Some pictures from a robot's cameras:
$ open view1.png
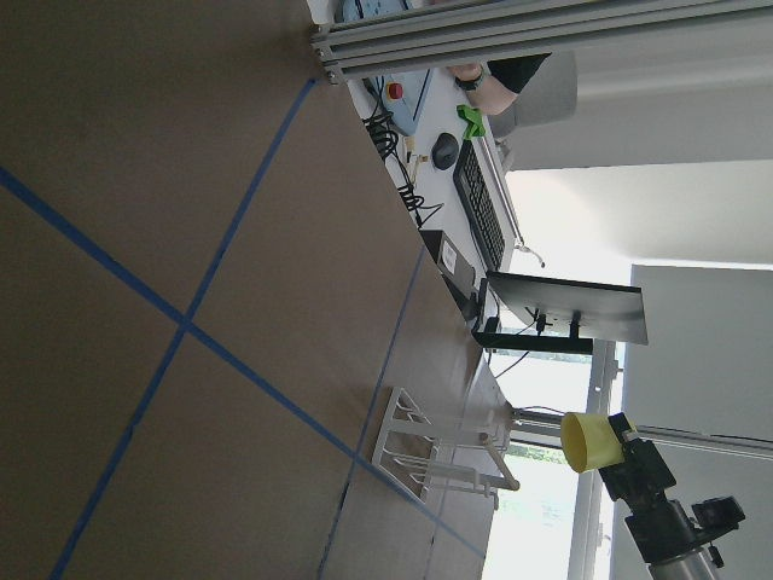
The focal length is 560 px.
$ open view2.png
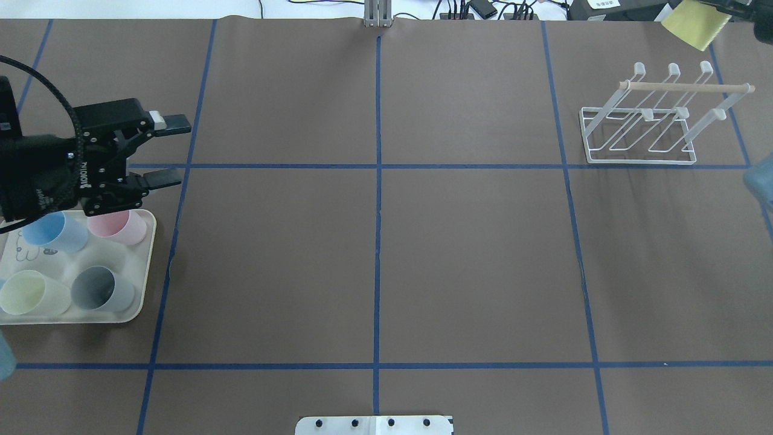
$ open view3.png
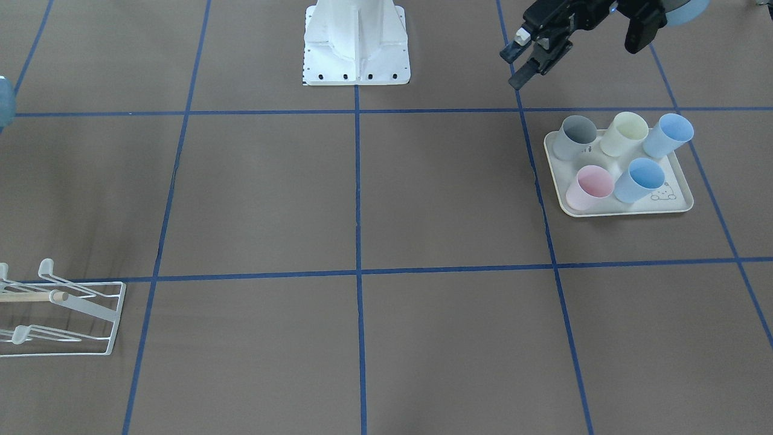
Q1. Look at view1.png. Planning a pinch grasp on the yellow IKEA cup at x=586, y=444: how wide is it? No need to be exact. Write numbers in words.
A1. eight centimetres

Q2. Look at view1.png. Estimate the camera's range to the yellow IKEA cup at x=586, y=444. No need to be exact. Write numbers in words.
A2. seventy-eight centimetres

